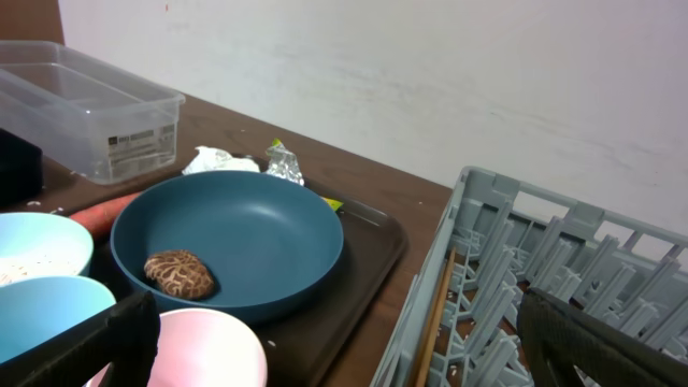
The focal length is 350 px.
To approach the thin wooden stick @ (421, 366) from the side away from the light-blue cup @ (46, 302), do I come in from the left or right, in the camera view? Format: JSON
Answer:
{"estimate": "right"}
If x increases rightward in the image, is the image x of the light-blue cup @ (46, 302) minus the image x of the thin wooden stick @ (421, 366) positive or negative? Format: JSON
Answer:
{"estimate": "negative"}
Assuming x increases rightward, does the pink-inside cup @ (211, 355) have a smaller x-coordinate than the image's centre pixel? Format: JSON
Answer:
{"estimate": "yes"}
If the pink-inside cup @ (211, 355) and the thin wooden stick @ (421, 366) were slid sideways until both sat on one line of sight from the camera, which would block the view of the other, the thin wooden stick @ (421, 366) or the pink-inside cup @ (211, 355)? Format: JSON
Answer:
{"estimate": "the pink-inside cup"}
